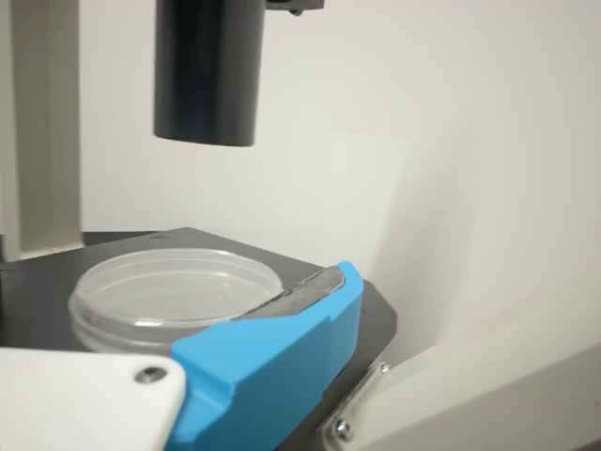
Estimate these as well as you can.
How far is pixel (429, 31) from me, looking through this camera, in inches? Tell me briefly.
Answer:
The camera sees pixel (429, 31) at a depth of 12.5 inches.
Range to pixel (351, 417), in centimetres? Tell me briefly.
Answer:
Measured from the camera, pixel (351, 417) is 13.4 centimetres away.
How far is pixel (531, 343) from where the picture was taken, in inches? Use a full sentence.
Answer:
Relative to the camera, pixel (531, 343) sits at a depth of 4.3 inches.
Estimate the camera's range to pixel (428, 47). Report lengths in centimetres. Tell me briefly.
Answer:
Pixel (428, 47) lies at roughly 32.0 centimetres from the camera.
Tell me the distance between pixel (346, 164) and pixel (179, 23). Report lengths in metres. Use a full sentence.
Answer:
The actual distance between pixel (346, 164) and pixel (179, 23) is close to 0.242 metres.
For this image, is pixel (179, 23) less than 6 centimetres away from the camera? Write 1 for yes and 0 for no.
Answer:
0
